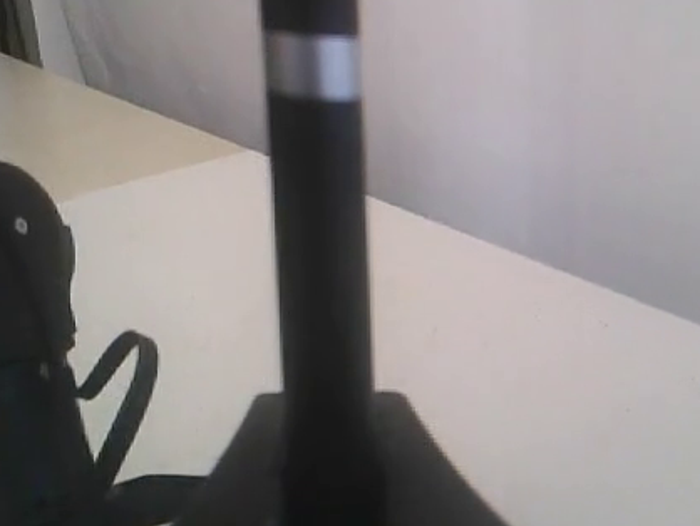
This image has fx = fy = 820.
> Which one's further back, the spot at pixel [144, 422] or the spot at pixel [46, 428]?
the spot at pixel [144, 422]
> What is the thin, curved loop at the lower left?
a strap
> The spot at pixel [154, 9] or the handle @ [313, 206], which one's closer?
the handle @ [313, 206]
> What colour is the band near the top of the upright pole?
silver grey
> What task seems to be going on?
unclear; no obvious task is visible
